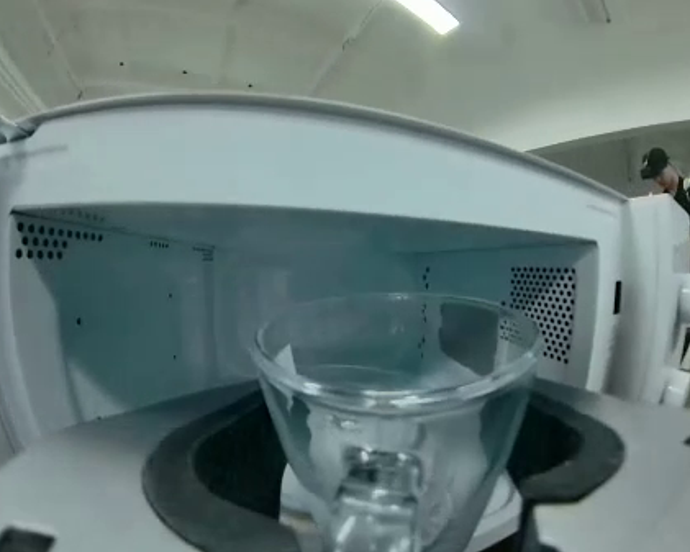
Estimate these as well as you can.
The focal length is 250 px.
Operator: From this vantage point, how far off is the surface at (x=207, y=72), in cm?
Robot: Roughly 310.8cm.
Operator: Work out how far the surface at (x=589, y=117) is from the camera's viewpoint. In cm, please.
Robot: I'd say 135.0cm.
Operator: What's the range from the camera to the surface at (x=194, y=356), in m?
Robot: It's 0.270m away.
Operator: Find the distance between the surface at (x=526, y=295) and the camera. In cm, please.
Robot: Estimated at 15.5cm.
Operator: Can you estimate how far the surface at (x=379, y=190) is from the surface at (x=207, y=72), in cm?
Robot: Around 495.6cm.
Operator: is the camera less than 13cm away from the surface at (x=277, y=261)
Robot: No
